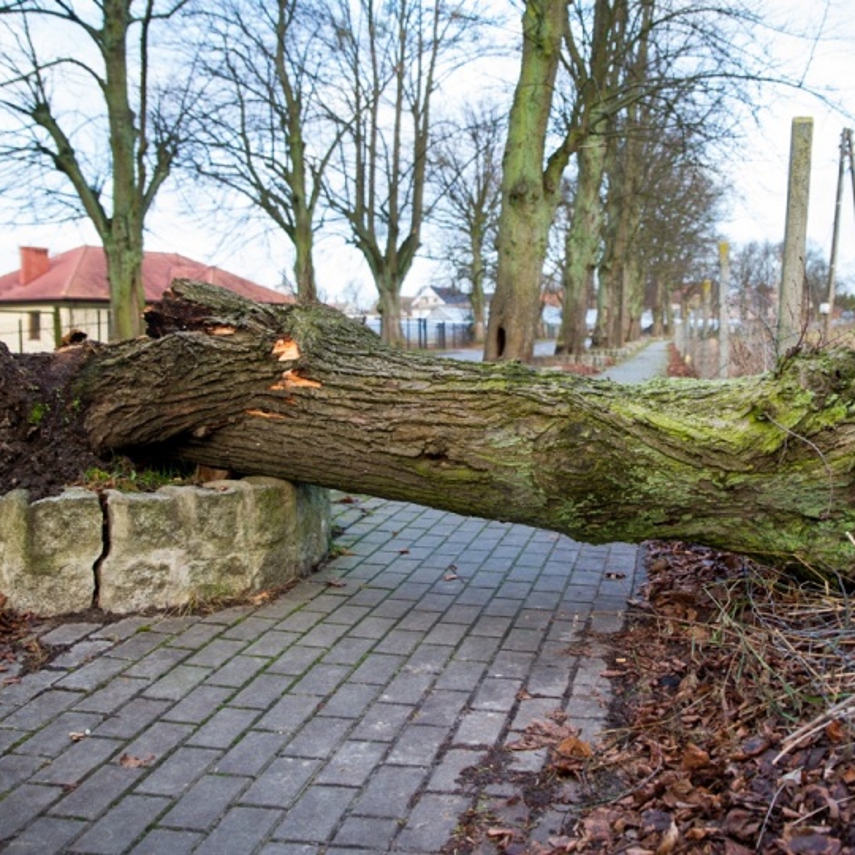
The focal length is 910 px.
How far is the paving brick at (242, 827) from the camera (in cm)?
272.1
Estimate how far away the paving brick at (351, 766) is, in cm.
311.7
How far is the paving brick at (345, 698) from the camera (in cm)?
361.2
